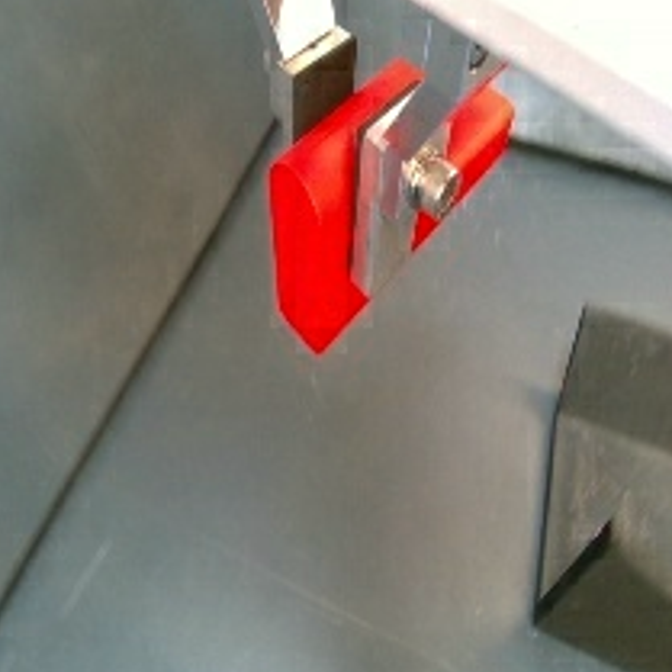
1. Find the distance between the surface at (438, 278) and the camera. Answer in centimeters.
Looks like 29.4 cm.
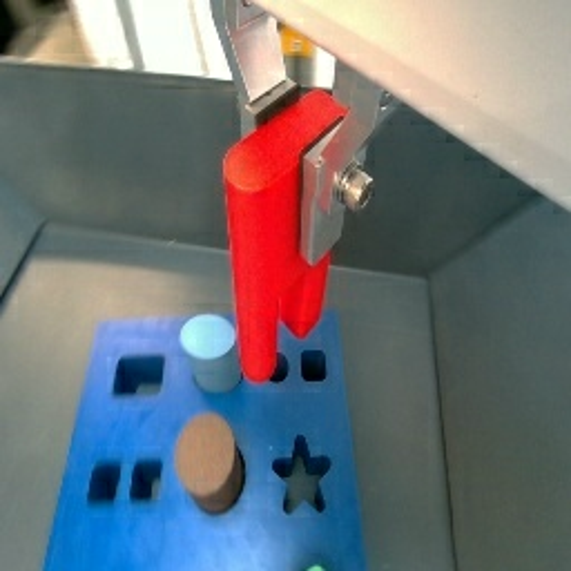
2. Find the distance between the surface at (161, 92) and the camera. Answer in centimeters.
Looks like 34.7 cm.
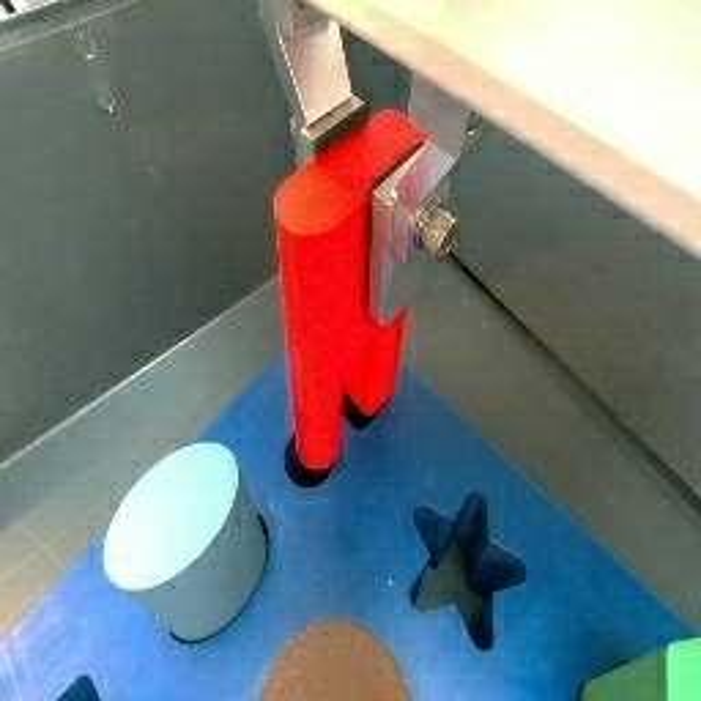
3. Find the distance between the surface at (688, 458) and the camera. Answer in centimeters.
Looks like 22.3 cm.
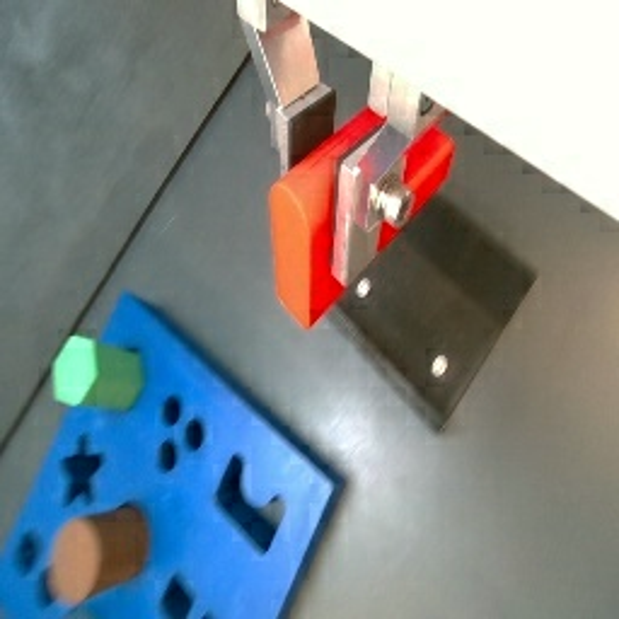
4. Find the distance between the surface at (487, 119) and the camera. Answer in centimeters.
Looks like 7.1 cm.
